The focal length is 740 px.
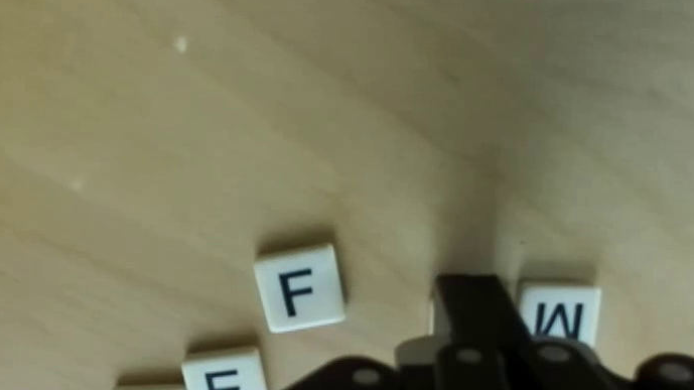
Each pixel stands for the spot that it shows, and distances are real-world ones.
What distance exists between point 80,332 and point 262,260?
49 millimetres

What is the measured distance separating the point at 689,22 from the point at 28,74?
14.1cm

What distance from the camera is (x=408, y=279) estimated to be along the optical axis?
0.572ft

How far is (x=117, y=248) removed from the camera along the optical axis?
171 millimetres

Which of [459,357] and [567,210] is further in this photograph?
[567,210]

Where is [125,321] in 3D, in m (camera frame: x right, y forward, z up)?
(-0.053, 0.176, -0.031)

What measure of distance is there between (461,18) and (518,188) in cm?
4.0

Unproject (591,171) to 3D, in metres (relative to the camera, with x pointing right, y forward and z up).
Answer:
(0.055, 0.168, 0.005)

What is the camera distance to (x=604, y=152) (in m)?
0.166

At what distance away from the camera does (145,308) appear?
175 millimetres

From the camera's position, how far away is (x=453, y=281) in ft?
0.538

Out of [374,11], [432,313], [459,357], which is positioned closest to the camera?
[459,357]

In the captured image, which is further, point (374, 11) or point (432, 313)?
point (432, 313)

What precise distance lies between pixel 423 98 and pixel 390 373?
0.066 metres

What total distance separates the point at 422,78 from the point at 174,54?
5.3cm

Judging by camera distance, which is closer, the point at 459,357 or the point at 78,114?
the point at 459,357

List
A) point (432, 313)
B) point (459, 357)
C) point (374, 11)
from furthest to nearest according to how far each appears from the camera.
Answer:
1. point (432, 313)
2. point (374, 11)
3. point (459, 357)

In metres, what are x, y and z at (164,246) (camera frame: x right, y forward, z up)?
(-0.042, 0.171, -0.012)

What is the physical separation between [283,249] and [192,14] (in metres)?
0.055

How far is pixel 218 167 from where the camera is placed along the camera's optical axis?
166 millimetres

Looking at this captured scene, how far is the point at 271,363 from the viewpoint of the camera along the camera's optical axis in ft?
0.591

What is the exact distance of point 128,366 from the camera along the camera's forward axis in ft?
0.590

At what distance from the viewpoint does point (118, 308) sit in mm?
175
